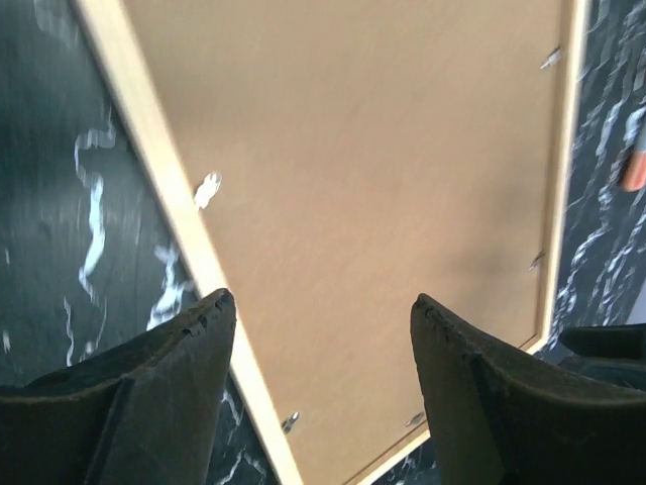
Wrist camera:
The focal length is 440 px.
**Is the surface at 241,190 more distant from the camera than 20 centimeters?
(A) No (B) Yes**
B

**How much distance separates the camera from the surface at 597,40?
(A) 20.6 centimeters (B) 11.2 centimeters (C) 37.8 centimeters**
C

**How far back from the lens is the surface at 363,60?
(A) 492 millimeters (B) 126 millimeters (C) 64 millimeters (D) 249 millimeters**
D

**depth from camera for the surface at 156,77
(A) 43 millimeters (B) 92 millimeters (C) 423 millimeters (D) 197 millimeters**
D

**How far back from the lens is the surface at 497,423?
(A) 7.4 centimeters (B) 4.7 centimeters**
A

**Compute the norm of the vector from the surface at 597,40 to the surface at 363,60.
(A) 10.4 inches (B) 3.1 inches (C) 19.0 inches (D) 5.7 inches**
A

